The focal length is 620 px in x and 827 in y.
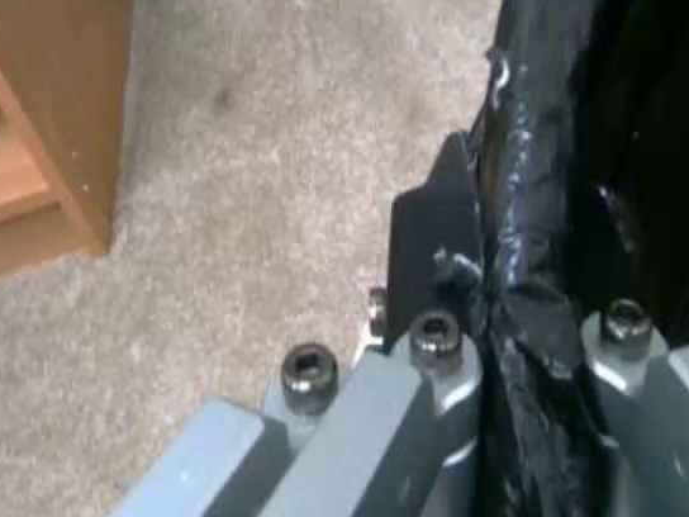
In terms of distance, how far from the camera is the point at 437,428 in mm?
96

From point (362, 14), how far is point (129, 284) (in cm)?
29.9

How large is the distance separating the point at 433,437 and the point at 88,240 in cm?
47.2

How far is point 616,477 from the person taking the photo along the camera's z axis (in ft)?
0.320

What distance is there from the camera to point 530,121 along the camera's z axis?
0.356 ft

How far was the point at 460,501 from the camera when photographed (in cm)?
10.3

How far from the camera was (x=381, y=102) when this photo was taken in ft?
1.809

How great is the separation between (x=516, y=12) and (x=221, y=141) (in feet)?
1.561

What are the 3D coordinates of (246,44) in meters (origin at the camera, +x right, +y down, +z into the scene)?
(-0.099, -0.165, 0.632)

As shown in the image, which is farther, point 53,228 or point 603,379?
point 53,228

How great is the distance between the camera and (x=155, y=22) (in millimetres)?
681

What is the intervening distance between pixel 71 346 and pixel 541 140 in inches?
17.90

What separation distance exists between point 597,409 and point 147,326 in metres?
0.427

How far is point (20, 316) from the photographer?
516 millimetres

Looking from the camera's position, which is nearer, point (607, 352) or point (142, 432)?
point (607, 352)

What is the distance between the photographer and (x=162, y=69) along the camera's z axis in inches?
25.13

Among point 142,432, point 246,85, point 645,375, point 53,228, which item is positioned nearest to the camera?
point 645,375

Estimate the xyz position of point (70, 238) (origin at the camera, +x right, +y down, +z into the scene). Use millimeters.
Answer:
(-223, -13, 526)

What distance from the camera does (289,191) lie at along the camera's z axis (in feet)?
1.705

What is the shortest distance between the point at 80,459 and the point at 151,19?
1.274ft

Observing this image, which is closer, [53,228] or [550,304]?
[550,304]

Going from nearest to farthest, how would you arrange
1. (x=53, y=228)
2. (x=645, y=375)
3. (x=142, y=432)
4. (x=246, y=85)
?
(x=645, y=375)
(x=142, y=432)
(x=53, y=228)
(x=246, y=85)

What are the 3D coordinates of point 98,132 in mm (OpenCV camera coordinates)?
(-211, -83, 548)
